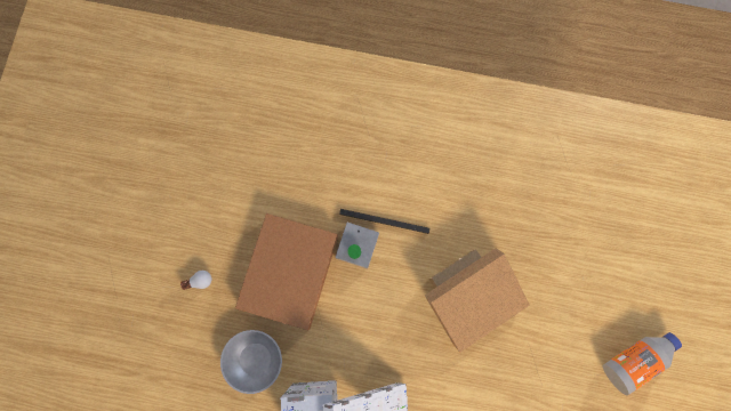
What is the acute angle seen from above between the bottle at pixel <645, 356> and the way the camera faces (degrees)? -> Approximately 59 degrees
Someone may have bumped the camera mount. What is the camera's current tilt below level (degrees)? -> Approximately 80 degrees
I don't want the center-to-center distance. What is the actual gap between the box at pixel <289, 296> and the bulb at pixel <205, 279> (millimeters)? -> Approximately 62 mm
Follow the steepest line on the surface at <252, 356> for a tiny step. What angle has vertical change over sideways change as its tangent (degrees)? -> Approximately 0 degrees
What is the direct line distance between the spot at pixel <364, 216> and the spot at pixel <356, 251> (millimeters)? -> Approximately 85 mm
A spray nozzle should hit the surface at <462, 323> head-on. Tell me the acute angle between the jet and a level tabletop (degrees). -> Approximately 61 degrees
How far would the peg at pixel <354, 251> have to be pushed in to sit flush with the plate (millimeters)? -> Approximately 21 mm
